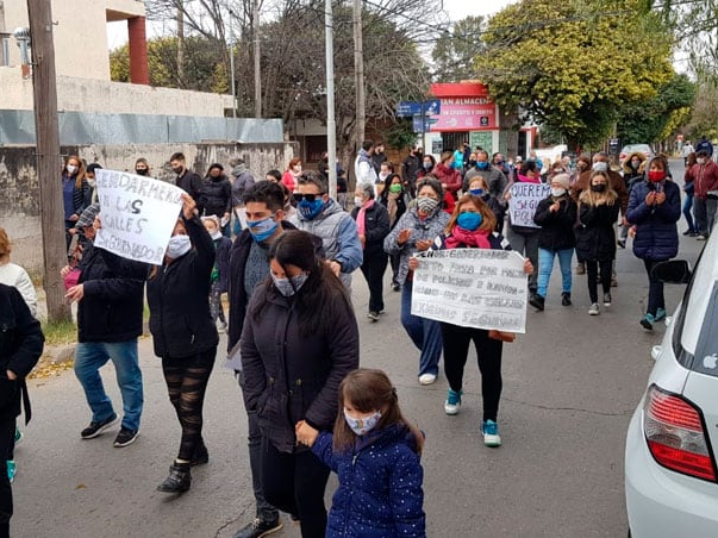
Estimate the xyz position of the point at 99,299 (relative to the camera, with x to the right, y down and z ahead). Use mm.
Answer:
(-1739, 204, 5386)

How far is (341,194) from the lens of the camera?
2179cm

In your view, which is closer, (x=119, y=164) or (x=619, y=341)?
(x=619, y=341)

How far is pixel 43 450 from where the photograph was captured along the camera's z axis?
19.0 ft

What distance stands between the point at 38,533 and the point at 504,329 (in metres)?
3.27

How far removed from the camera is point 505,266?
604 centimetres

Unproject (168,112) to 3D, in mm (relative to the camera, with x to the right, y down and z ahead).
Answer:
(-4958, -4077, 21012)

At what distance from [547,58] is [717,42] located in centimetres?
2552

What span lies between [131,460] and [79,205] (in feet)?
23.8

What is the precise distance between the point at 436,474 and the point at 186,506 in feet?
5.19

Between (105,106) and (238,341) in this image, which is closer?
(238,341)

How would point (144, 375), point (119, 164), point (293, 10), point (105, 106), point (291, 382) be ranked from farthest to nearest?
point (293, 10), point (105, 106), point (119, 164), point (144, 375), point (291, 382)

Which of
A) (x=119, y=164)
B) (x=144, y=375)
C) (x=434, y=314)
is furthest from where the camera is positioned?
(x=119, y=164)

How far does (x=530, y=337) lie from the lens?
29.0 feet

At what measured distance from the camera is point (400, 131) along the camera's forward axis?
123ft

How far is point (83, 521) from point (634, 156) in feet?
39.2

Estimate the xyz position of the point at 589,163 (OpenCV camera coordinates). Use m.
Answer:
(3.36, -1.54, 12.11)

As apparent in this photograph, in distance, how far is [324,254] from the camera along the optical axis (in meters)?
5.17

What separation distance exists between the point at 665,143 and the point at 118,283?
8006 cm

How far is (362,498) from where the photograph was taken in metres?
3.15

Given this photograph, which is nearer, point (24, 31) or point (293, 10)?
point (24, 31)

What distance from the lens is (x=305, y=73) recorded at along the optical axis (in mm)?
31870

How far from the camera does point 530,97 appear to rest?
38.1m
